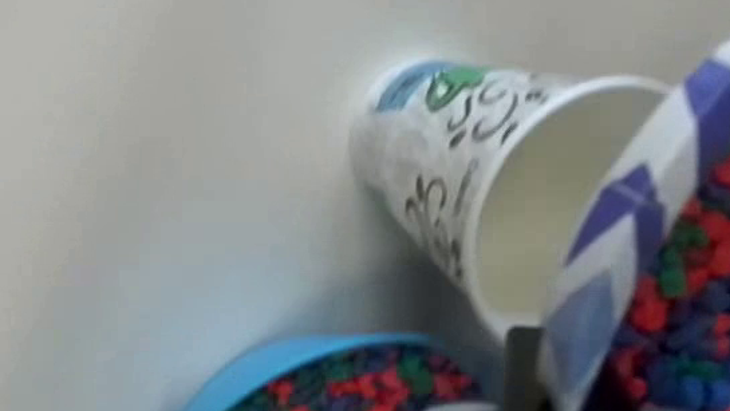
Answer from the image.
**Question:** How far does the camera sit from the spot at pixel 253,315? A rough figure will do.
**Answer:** About 39 cm

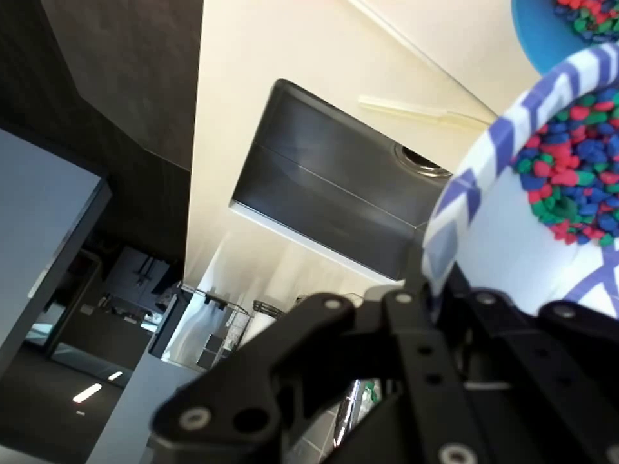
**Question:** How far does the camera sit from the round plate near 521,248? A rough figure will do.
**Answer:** About 19 cm

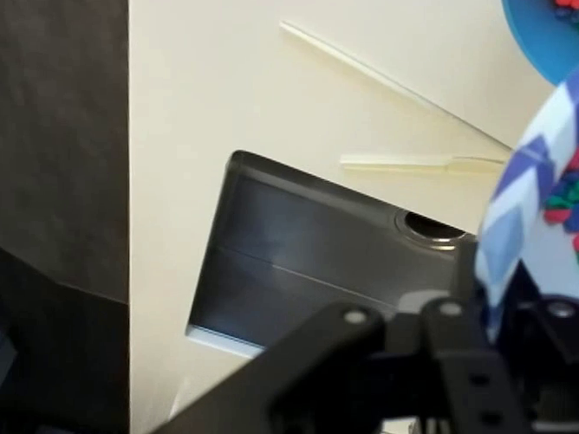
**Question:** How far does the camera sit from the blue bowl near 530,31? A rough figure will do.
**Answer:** About 28 cm

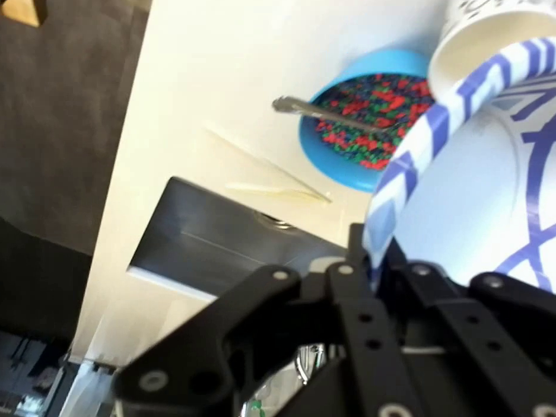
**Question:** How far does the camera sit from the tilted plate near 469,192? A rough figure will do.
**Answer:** About 19 cm

